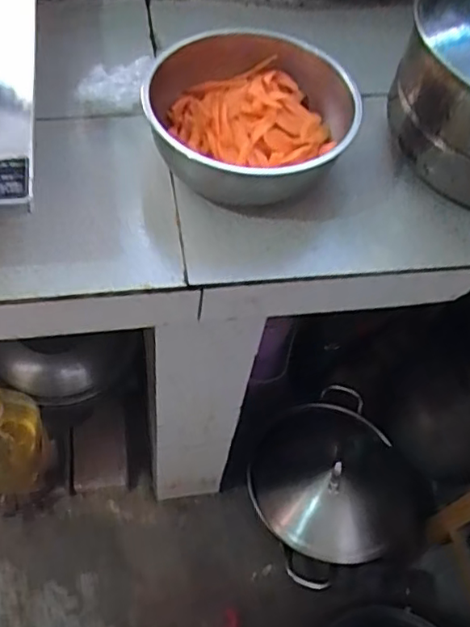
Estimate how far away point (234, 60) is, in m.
0.579
